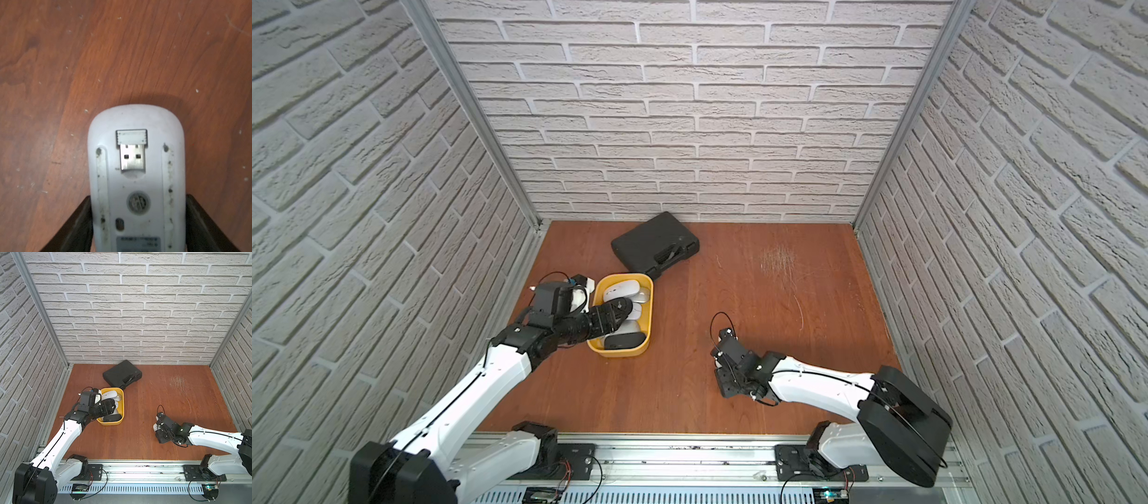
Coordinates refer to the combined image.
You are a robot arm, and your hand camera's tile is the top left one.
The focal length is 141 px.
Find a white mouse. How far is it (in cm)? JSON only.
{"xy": [137, 182], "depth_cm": 7.1}
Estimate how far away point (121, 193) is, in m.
0.07
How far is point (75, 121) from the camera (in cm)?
9.7
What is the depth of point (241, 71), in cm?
9.3
